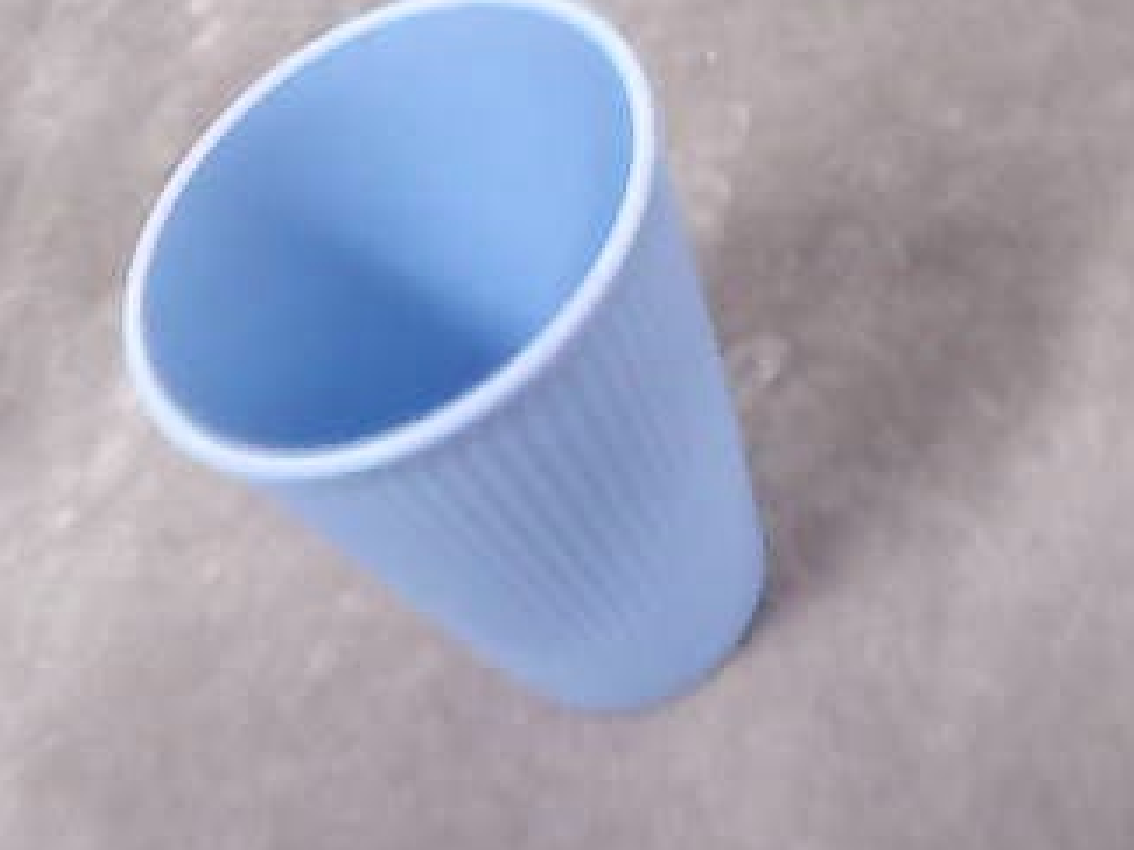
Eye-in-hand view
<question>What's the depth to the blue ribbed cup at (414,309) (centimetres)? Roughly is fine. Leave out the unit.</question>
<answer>28</answer>
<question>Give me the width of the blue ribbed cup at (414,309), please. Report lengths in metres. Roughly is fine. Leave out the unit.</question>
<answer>0.08</answer>
